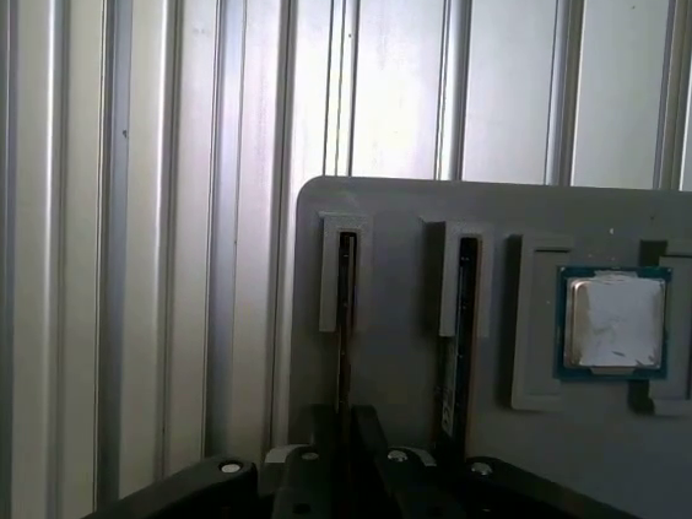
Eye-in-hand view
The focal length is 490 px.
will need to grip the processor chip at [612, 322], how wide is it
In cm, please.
3.4 cm.
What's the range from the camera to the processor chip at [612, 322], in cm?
15.5 cm.
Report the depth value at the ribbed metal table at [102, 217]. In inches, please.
6.8 in.
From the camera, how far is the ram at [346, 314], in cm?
16.0 cm.
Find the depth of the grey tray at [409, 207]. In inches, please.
6.4 in.
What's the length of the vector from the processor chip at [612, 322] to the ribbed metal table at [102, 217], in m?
0.176 m.
